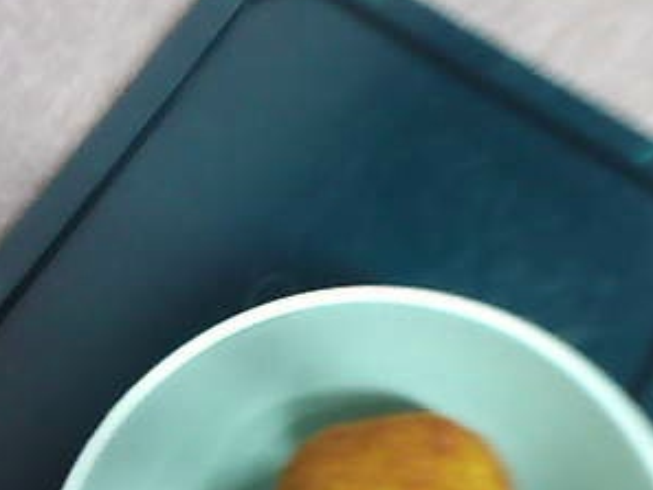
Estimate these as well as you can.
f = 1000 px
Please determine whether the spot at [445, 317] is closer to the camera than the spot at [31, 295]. Yes
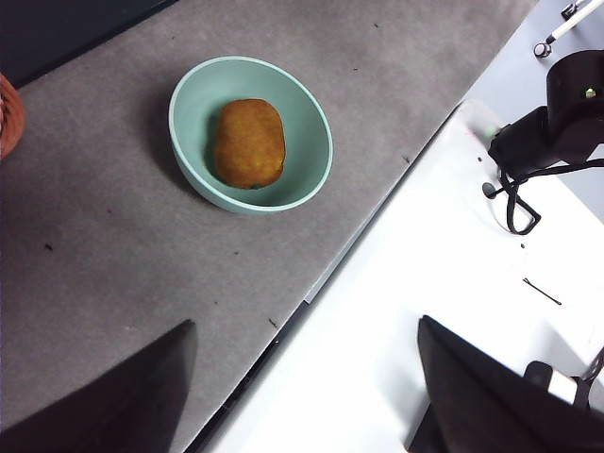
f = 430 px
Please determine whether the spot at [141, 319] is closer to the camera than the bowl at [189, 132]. Yes
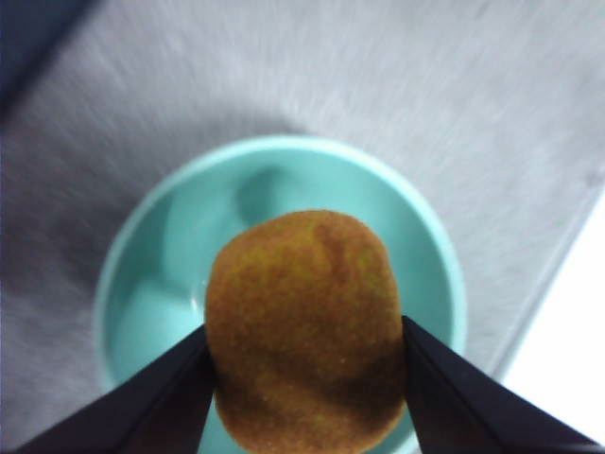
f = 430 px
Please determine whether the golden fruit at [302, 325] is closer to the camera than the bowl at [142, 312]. Yes
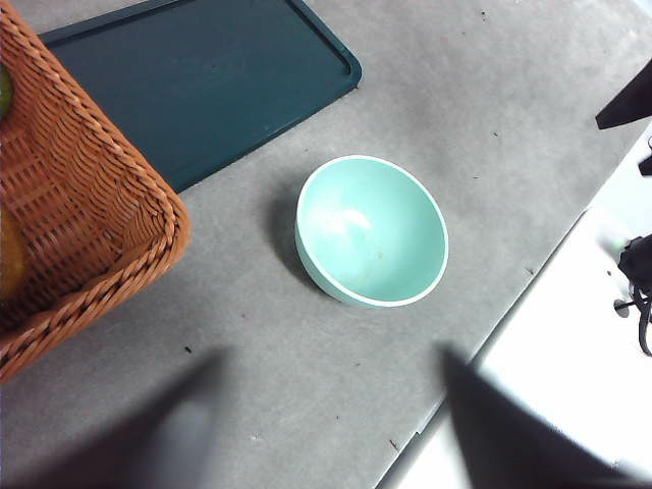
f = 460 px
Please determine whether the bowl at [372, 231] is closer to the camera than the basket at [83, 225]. No
